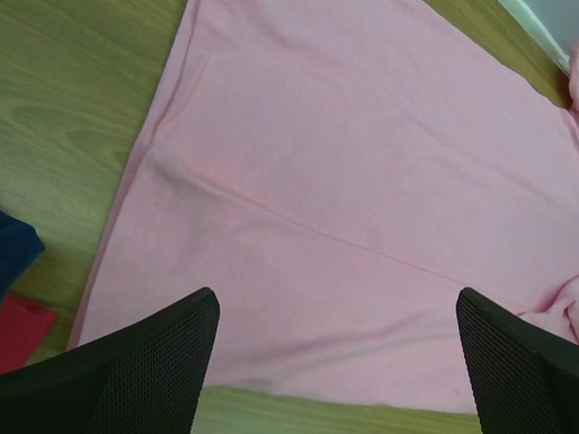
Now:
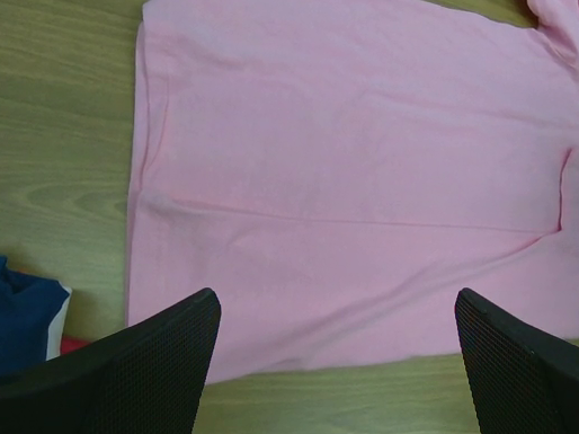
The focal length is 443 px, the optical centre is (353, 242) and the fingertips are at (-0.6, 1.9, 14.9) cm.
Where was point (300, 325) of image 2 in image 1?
[279, 344]
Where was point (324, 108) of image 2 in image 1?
[364, 121]
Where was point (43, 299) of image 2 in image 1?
[16, 248]
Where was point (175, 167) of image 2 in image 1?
[195, 132]
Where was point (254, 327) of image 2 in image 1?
[231, 334]
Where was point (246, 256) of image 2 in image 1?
[244, 253]
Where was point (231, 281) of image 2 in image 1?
[221, 277]
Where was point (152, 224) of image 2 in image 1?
[153, 188]
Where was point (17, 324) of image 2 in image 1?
out of view
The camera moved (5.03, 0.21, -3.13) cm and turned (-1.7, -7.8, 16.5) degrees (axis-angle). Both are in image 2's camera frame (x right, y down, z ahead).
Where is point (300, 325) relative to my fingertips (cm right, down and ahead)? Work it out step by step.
Same point in image 1: (279, 344)
Lens distortion: small
Corrected for the turn = (279, 344) rotated by (1.7, 7.8, -16.5) degrees = (369, 338)
Disparity in x = 369 − 300 = 69 px
Pixels from centre = 369 − 353 = 16 px
Depth = (focal length × move right − pixels from centre × move ahead) ÷ disparity = (443 × 5.03 − 16 × (-3.13)) ÷ 69 = (2228.29 − (-50.08)) ÷ 69 = 2278.37 ÷ 69 = 33.0 cm
Right of the camera = (x − centre x) × depth ÷ focal length = (300 − 353) × 33.0 ÷ 443 = -3.9 cm
Down from the camera = (y − centre y) × depth ÷ focal length = (325 − 242) × 33.0 ÷ 443 = 6.2 cm
Offset = (right, down, depth) − fingertips = (-3.9, 6.2, 33.0) − (-0.6, 1.9, 14.9) = (-3.3, 4.3, 18.1) cm
Between the fingers? no
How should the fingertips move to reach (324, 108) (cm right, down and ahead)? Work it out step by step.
Same point in image 1: (364, 121)
Lens distortion: small
Corrected for the turn = (364, 121) rotated by (1.7, 7.8, -16.5) degrees = (387, 99)
Disparity in x = 387 − 324 = 63 px
Pixels from centre = 387 − 353 = 34 px
Depth = (focal length × move right − pixels from centre × move ahead) ÷ disparity = (443 × 5.03 − 34 × (-3.13)) ÷ 63 = (2228.29 − (-106.42)) ÷ 63 = 2334.71 ÷ 63 = 37.1 cm
Right of the camera = (x − centre x) × depth ÷ focal length = (324 − 353) × 37.1 ÷ 443 = -2.4 cm
Down from the camera = (y − centre y) × depth ÷ focal length = (108 − 242) × 37.1 ÷ 443 = -11.2 cm
Offset = (right, down, depth) − fingertips = (-2.4, -11.2, 37.1) − (-0.6, 1.9, 14.9) = (-1.8, -13.1, 22.2) cm
Between the fingers? no
